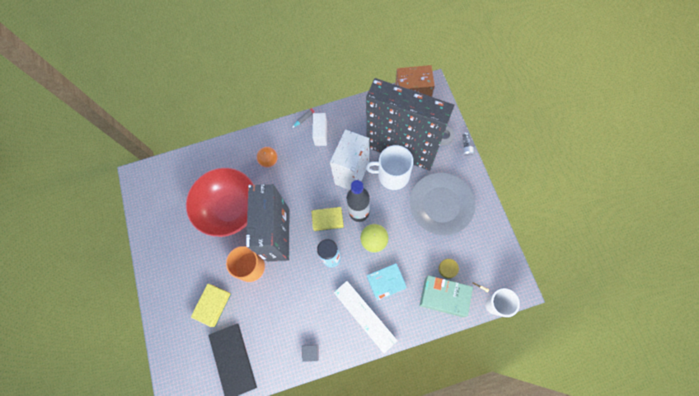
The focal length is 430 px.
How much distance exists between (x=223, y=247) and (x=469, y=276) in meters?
0.69

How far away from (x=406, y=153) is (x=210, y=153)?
59.5 centimetres

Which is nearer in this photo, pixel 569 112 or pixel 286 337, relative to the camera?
pixel 286 337

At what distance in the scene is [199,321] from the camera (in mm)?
1145

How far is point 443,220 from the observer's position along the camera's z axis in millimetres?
1226

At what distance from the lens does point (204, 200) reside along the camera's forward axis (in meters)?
1.26

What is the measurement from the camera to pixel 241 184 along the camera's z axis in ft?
4.15

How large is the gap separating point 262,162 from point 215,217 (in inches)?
8.25

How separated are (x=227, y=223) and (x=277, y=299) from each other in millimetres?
266

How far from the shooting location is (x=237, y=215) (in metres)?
1.26

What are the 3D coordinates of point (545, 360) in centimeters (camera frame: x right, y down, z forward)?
(89.2, 73.8, 198.1)

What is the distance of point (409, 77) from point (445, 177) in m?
0.30

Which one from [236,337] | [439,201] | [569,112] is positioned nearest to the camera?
[236,337]

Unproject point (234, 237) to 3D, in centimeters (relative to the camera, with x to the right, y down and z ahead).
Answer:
(-32.9, 11.2, 124.4)

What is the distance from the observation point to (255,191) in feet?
3.44

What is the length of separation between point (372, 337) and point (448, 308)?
20.9 centimetres

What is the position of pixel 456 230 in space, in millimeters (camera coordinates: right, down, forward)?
(296, 90, 1205)

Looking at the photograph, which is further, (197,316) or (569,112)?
(569,112)

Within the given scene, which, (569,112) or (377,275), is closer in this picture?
(377,275)

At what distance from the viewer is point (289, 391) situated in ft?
6.53

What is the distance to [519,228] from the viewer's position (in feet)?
7.11

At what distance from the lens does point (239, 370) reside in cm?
111.7

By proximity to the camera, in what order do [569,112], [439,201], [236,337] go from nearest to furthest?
[236,337] → [439,201] → [569,112]
